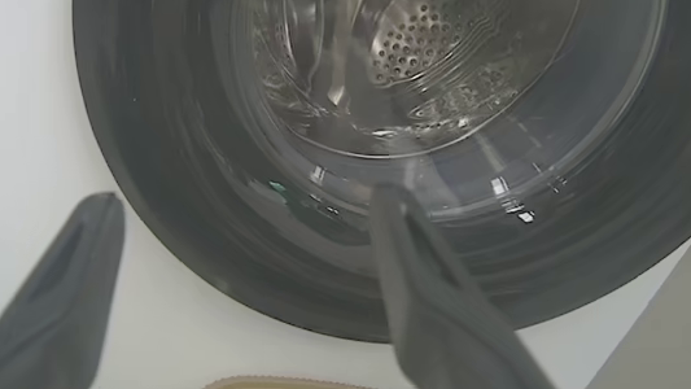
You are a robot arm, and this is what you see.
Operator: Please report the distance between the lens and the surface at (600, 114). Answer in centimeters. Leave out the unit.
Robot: 50.3
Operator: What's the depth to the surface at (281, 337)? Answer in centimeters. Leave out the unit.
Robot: 57.6
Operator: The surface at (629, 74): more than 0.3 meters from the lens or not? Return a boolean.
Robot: True
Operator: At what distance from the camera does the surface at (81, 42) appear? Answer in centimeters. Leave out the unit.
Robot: 37.3
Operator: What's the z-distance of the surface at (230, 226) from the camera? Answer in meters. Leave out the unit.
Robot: 0.466
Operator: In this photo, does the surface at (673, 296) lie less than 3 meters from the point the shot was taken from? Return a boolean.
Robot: True
